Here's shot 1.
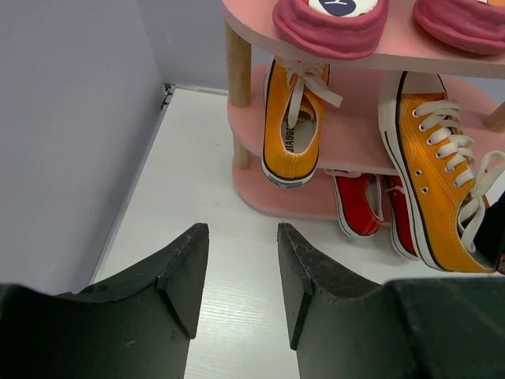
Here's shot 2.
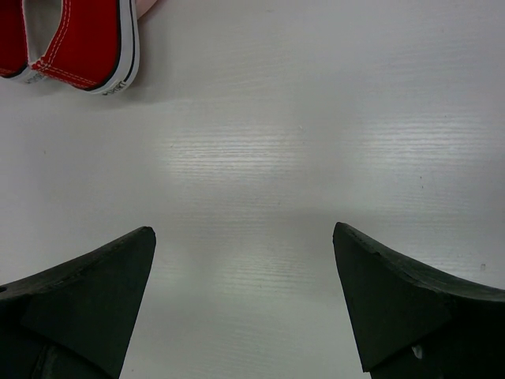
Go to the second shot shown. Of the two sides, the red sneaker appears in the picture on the left.
